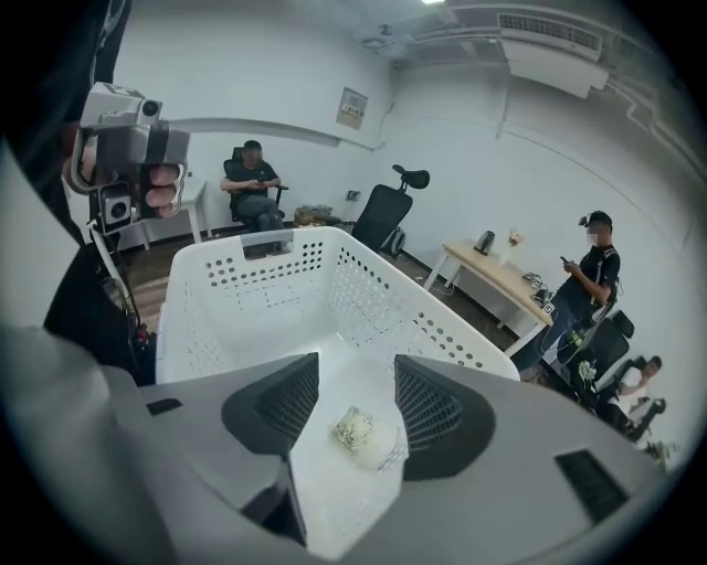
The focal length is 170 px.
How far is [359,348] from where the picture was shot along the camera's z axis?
13.32 inches

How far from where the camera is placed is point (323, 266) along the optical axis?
1.057ft

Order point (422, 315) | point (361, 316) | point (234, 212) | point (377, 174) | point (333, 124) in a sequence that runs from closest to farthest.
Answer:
point (422, 315), point (361, 316), point (234, 212), point (333, 124), point (377, 174)

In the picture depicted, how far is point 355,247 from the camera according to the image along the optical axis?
280 millimetres

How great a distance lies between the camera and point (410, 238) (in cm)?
255.1

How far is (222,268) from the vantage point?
0.198 metres

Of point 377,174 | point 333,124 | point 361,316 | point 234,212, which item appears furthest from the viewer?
point 377,174

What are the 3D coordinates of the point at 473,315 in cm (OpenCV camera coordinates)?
(156.1, 49.8, 192.2)

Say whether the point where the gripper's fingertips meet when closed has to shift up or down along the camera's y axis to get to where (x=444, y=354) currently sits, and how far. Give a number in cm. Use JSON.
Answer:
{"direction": "down", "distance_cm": 4.9}

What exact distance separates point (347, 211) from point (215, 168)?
2.291m

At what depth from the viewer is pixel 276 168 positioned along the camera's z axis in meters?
1.912

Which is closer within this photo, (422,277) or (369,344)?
(369,344)

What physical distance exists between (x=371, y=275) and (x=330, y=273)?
106mm

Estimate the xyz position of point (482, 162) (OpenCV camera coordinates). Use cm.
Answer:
(153.5, -140.1, 149.3)

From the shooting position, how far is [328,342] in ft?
1.223

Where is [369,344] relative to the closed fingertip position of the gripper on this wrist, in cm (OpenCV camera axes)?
(3.3, 7.8, 20.3)

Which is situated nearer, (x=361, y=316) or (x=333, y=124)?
(x=361, y=316)

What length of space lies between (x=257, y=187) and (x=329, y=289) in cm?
167.1

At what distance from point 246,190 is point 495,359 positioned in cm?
209.0

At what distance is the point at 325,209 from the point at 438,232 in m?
1.830

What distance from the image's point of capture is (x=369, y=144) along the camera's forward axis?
2.450m

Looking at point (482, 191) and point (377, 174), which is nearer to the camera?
point (482, 191)

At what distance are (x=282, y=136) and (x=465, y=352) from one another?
2.692m

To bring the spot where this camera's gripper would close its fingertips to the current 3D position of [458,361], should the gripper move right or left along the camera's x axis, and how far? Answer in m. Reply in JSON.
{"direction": "right", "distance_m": 0.140}

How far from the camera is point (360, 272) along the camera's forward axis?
282mm

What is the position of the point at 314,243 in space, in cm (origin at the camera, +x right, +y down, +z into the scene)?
(-7.4, -6.1, 28.6)

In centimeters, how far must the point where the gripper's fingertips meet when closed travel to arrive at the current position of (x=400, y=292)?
14.7
